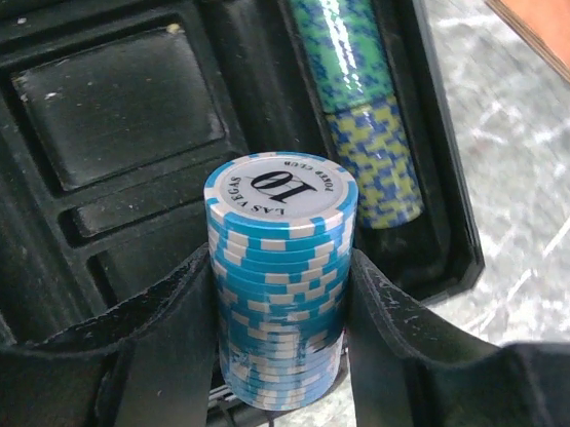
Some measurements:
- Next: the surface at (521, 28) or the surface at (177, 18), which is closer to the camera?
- That's the surface at (177, 18).
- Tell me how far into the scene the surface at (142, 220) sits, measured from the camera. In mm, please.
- I'd say 251 millimetres.
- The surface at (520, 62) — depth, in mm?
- It's 281 millimetres away.
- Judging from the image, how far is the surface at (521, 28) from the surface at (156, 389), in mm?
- Just about 297 millimetres.
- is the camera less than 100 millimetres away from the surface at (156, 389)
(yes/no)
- yes
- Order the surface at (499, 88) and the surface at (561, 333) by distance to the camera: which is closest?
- Closer: the surface at (499, 88)
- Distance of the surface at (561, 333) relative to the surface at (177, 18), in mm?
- Close to 352 millimetres.
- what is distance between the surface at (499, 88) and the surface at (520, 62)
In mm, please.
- They're about 22 millimetres apart.
